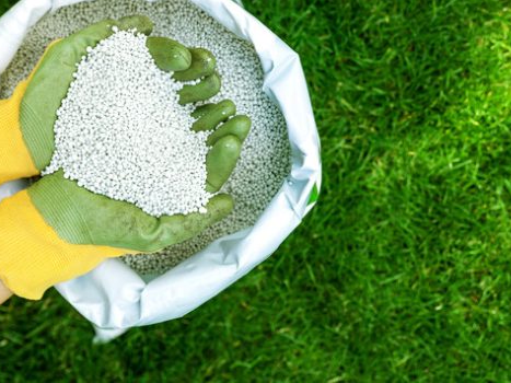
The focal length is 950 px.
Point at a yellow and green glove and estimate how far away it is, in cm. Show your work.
Position in the image: (95, 220)
Endpoints: (1, 277), (218, 82)
Span in pixels = √((218 - 1)² + (277 - 82)²) = 292 px
Real span ≈ 21.1 cm
Distance from the camera = focal length · real span / span in pixels = 950 · 21.1 / 292 = 68.6 cm
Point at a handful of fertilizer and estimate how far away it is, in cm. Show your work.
Position in the image: (146, 126)
Endpoints: (76, 73), (222, 183)
Span in pixels = √((222 - 76)² + (183 - 73)²) = 183 px
Real span ≈ 13.6 cm
Distance from the camera = focal length · real span / span in pixels = 950 · 13.6 / 183 = 70.6 cm
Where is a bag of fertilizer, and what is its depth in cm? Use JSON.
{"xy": [245, 82], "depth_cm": 76.6}
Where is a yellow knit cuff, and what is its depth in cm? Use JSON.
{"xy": [31, 247], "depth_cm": 68.0}
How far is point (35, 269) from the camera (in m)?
0.68
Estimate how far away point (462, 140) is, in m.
0.84
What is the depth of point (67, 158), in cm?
70.2
